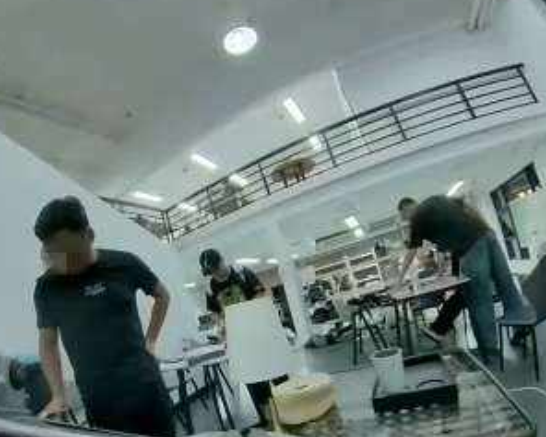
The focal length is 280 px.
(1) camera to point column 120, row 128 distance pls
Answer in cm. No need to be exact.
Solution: 579 cm
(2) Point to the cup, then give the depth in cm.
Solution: column 390, row 371, 61 cm
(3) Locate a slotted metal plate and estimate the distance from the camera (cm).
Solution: This image doesn't seem to have a slotted metal plate in it.
